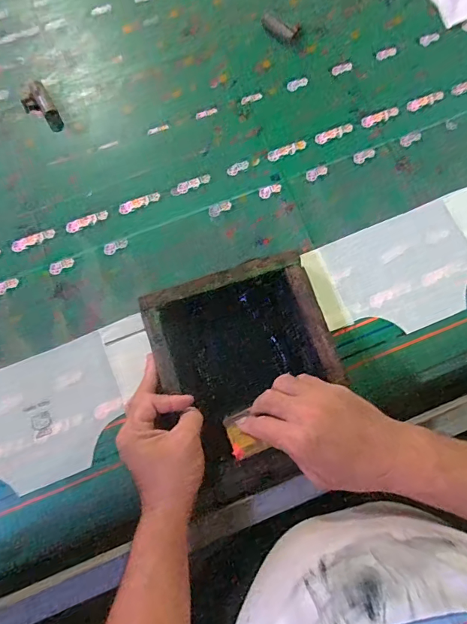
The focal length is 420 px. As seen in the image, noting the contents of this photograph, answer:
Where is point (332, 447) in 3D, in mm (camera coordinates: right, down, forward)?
(89, 122, 382)

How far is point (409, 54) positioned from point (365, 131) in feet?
0.550

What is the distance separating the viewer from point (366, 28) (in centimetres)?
68.6

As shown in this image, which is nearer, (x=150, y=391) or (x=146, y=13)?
(x=150, y=391)

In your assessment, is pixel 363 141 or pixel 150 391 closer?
pixel 150 391

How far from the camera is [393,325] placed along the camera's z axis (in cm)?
55.4

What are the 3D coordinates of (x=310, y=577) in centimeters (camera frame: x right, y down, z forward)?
(6.1, 20.9, 33.4)

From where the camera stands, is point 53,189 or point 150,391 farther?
point 53,189

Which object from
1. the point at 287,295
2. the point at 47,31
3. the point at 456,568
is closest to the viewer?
the point at 456,568

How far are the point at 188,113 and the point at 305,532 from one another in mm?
582

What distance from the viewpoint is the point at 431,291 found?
1.857 feet

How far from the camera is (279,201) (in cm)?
60.2

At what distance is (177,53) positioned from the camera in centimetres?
67.6

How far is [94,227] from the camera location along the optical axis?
1.935ft

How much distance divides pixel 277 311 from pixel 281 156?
0.800ft

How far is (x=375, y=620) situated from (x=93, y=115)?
696mm

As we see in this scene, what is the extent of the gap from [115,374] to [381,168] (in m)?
0.473

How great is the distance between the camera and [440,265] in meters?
0.574

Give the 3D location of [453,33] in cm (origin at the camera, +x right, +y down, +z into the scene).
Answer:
(35.2, -44.4, 67.7)

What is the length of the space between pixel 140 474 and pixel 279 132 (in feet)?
1.653

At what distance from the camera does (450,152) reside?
25.06 inches

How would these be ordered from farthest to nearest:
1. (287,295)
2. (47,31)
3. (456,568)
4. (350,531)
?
(47,31) → (287,295) → (350,531) → (456,568)

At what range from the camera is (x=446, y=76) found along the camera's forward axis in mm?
651
